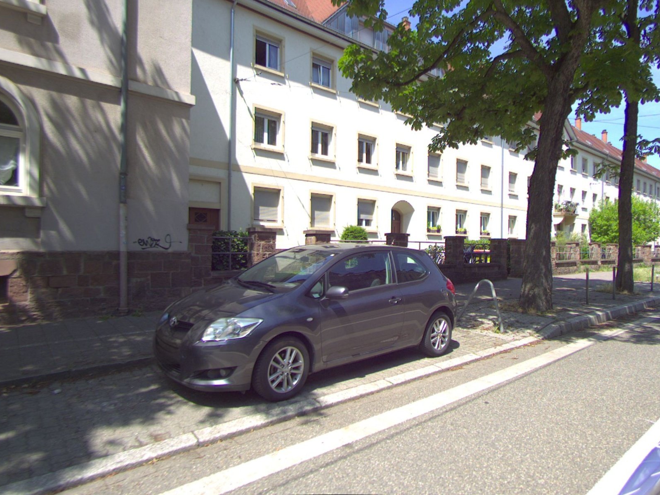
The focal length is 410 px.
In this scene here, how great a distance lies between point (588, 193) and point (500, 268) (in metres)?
28.2

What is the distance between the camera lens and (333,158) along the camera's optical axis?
722 inches

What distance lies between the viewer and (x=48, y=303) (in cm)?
681

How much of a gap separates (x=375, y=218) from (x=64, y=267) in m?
14.8

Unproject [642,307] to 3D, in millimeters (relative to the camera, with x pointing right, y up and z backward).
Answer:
(8296, -1530, -10675)

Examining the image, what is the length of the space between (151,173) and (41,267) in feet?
7.75

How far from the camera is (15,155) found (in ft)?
22.2

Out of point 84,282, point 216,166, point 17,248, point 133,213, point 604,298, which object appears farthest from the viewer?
point 216,166

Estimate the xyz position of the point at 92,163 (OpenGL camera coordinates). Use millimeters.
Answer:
(-4133, 1418, -7228)

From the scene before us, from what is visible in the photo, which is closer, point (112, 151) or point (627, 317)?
point (112, 151)

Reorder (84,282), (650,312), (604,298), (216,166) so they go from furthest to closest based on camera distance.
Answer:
(216,166), (604,298), (650,312), (84,282)

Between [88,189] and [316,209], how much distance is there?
11382 mm

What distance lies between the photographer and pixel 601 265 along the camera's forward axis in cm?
2273

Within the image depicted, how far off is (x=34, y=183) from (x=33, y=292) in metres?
1.69

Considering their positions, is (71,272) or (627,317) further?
(627,317)

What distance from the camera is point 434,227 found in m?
23.0

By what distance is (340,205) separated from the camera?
18596mm

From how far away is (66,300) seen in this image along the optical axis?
6979 millimetres

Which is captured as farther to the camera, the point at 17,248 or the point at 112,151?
the point at 112,151

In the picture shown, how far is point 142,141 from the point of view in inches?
305

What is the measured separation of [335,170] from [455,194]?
917 cm

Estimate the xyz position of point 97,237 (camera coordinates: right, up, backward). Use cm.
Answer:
(-409, 16, -732)

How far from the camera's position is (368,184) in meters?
19.7
